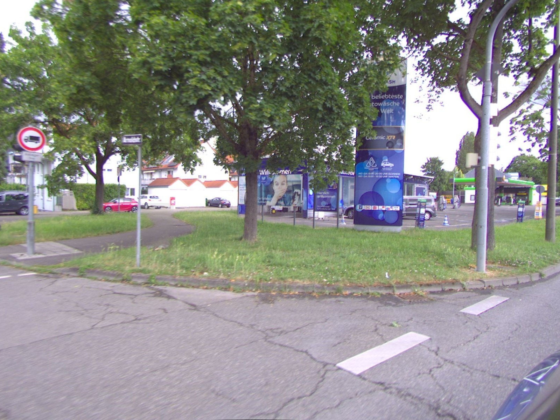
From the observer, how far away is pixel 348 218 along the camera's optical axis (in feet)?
80.9

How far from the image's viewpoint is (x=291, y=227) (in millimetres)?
16067

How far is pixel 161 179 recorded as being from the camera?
1851 inches

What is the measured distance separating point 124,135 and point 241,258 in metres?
3.44

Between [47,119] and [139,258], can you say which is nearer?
[139,258]

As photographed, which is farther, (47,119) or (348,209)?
(348,209)

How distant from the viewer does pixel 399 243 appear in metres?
10.9

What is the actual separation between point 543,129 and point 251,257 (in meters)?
39.4

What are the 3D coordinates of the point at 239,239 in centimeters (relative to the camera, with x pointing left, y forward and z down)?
(117, 989, 81)

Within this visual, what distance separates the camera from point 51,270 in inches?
269

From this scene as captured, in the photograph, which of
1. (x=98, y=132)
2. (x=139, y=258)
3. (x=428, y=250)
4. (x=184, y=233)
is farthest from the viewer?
(x=98, y=132)

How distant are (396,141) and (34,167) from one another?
1758 inches

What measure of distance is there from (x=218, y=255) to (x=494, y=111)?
816 centimetres

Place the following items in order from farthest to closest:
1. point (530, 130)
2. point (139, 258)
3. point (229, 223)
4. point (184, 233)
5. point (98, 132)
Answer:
point (530, 130), point (98, 132), point (229, 223), point (184, 233), point (139, 258)

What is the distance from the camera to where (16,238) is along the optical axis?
32.8ft

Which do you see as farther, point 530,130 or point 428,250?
point 530,130

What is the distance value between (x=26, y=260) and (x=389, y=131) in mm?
13822

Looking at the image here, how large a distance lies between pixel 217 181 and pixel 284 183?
36.3 metres

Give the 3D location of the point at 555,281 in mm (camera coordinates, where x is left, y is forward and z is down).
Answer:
(-5611, 7524, 1412)

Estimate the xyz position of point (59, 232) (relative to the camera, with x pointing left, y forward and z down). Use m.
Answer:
(7.40, 11.18, 0.72)

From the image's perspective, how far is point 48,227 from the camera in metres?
11.8

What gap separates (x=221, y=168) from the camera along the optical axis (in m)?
9.44

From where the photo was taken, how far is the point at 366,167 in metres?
15.7
